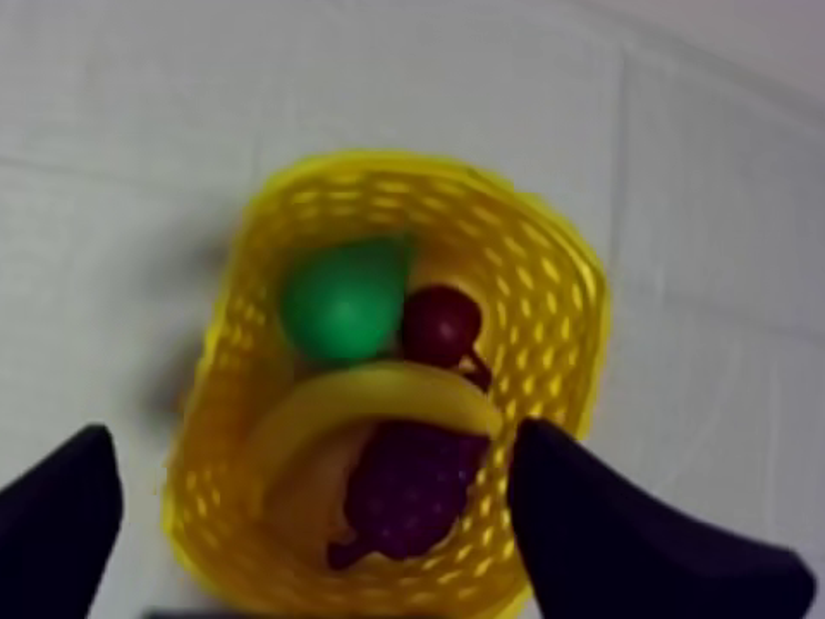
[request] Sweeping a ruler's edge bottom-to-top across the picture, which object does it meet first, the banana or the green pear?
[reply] the banana
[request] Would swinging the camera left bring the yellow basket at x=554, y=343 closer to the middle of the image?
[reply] no
